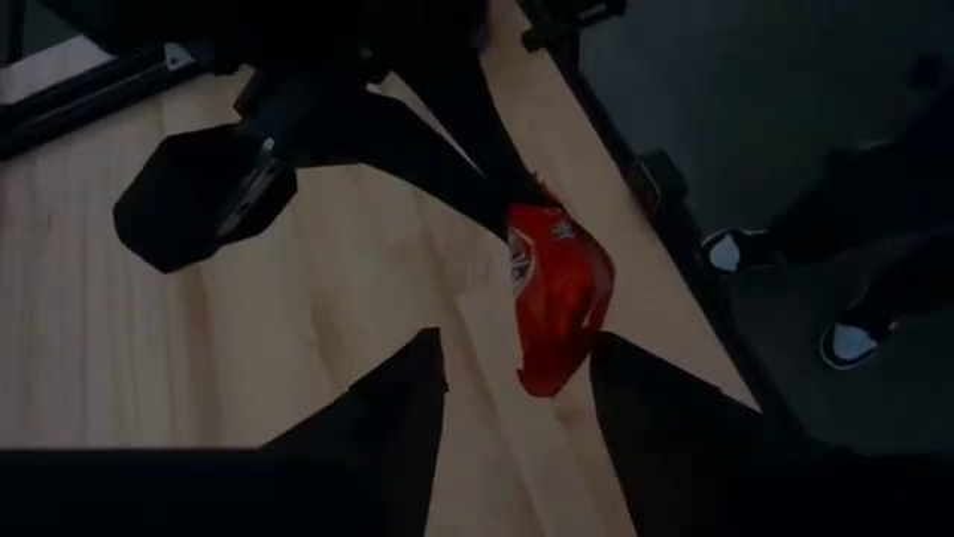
To land the fingertips on the red bar @ (555, 291), translate the gripper 0.8 centimetres to the right, 1.1 centimetres up and 1.2 centimetres forward.
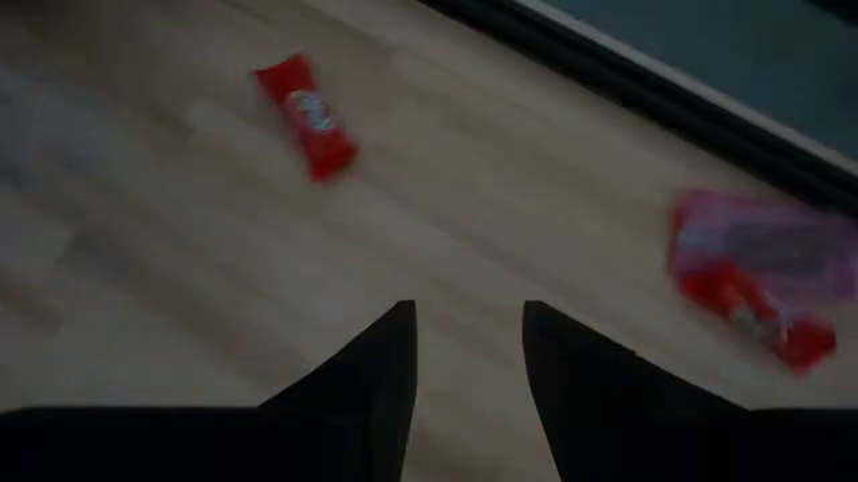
To land the fingertips on the red bar @ (802, 343), translate the gripper 20.6 centimetres to the right, 8.8 centimetres down and 12.1 centimetres forward.
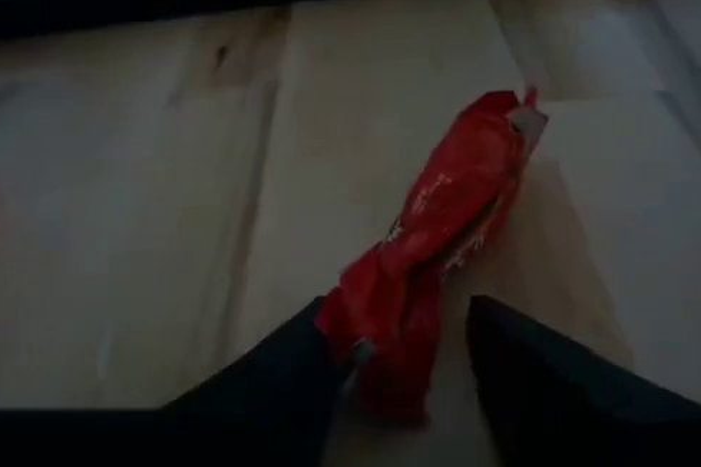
To land the fingertips on the crumpled red wrapped candy bar @ (439, 255), translate the gripper 0.5 centimetres to the right, 1.9 centimetres up and 0.9 centimetres back.
